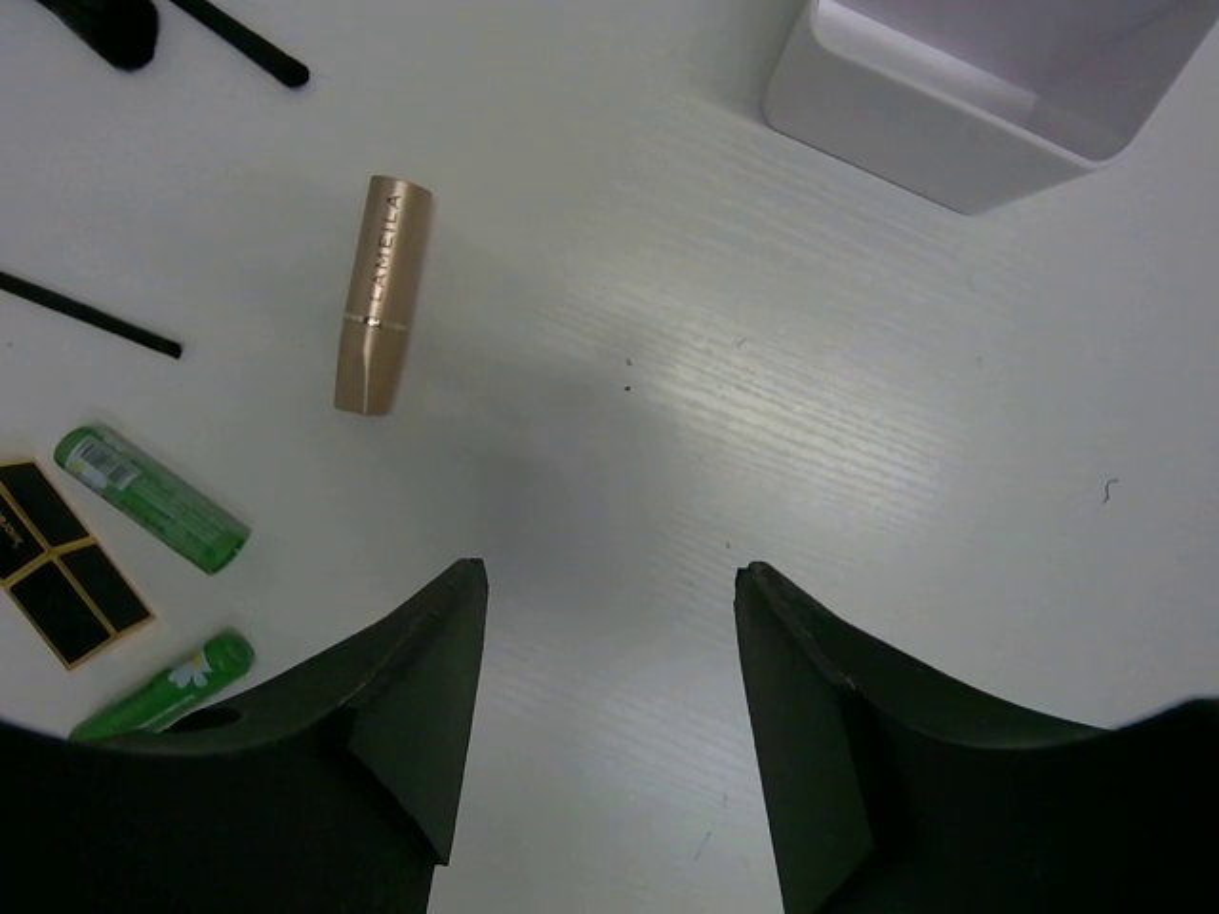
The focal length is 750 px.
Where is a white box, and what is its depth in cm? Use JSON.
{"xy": [997, 67], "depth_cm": 25.2}
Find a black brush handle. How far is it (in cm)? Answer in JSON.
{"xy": [280, 65], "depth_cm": 25.3}
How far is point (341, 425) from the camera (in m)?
0.272
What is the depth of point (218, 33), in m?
0.254
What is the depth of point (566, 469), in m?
0.275
